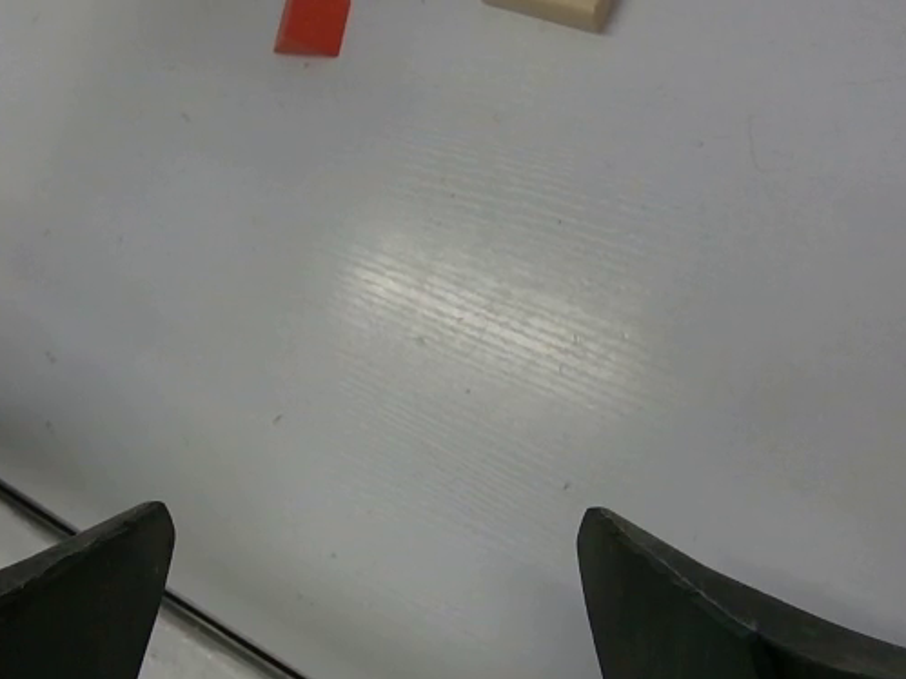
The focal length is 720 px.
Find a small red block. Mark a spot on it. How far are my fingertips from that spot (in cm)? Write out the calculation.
Where the fingertips would meet: at (371, 522), depth: about 14.9 cm
Small red block: at (313, 28), depth: about 34.8 cm
Ahead = object depth - fingertip depth = 34.8 - 14.9 = 19.9 cm
Right of the fingertips: about -3.7 cm
Down from the fingertips: about -21.7 cm
Straight-line distance = sqrt(ahead^2 + right^2 + down^2) = sqrt(19.9^2 + (-3.7)^2 + (-21.7)^2) = 29.7 cm
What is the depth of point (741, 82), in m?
0.275
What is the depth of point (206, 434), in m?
0.371
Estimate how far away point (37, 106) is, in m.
0.432
